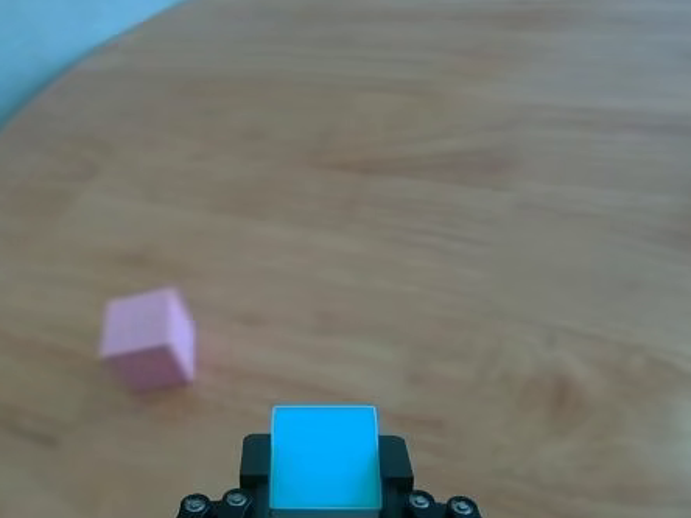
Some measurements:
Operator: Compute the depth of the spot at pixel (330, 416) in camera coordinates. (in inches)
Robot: 6.8 inches
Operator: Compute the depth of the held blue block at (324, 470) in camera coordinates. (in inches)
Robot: 6.3 inches
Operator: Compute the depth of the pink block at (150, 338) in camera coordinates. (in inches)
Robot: 9.4 inches
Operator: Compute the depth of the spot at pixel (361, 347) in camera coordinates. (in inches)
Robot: 10.3 inches
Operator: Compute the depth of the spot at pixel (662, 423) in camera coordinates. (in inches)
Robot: 8.9 inches
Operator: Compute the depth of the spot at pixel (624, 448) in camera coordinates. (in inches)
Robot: 8.7 inches
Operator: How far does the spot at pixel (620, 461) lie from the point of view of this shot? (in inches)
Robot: 8.6 inches
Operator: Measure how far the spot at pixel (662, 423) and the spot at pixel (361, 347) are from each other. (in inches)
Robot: 4.5 inches
